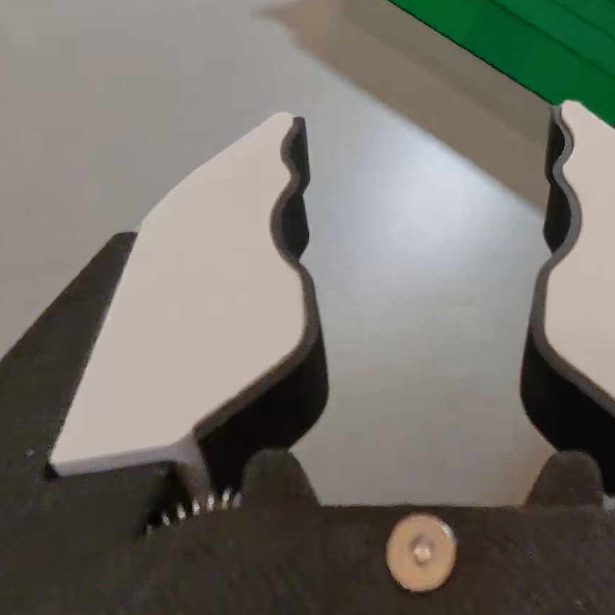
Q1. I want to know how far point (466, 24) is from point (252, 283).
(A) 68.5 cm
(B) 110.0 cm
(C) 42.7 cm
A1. C

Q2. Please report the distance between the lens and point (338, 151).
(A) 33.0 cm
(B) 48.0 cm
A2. A

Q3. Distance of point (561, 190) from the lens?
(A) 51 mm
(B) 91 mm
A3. B

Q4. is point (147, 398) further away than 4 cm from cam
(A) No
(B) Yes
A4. B

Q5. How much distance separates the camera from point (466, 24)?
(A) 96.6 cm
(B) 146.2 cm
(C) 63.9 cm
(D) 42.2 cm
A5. D

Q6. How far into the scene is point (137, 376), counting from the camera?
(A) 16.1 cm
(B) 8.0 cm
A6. B

